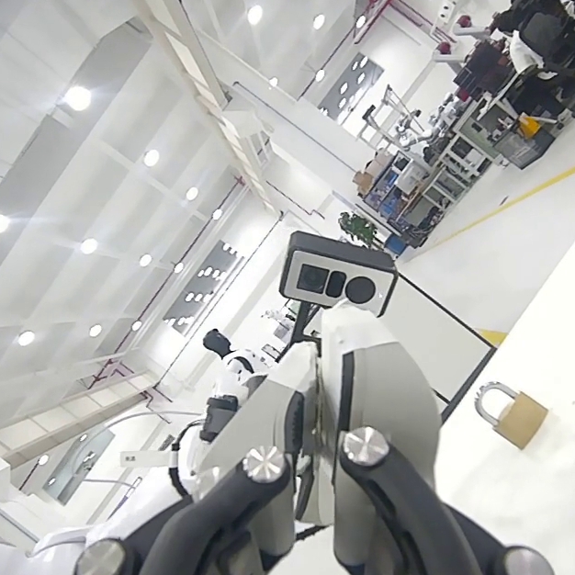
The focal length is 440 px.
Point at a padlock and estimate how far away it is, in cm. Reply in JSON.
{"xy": [520, 421], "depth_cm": 39.7}
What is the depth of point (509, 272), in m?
2.94
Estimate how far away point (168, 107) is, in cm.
455.5
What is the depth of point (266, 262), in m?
6.17
